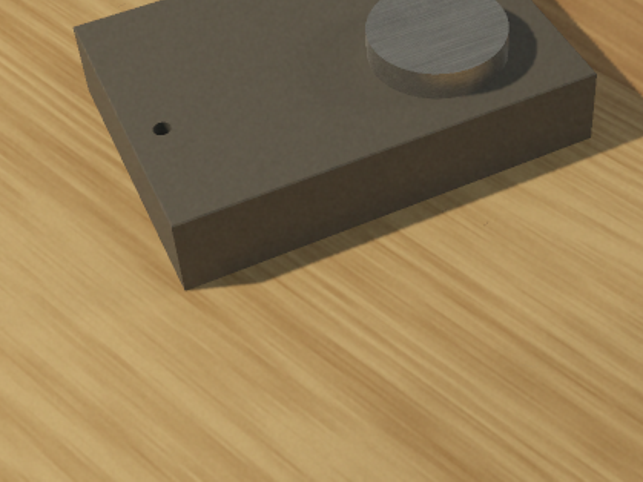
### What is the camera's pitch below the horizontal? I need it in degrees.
49°

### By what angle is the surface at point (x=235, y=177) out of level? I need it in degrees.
0°

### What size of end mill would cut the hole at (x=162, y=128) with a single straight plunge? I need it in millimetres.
6 mm

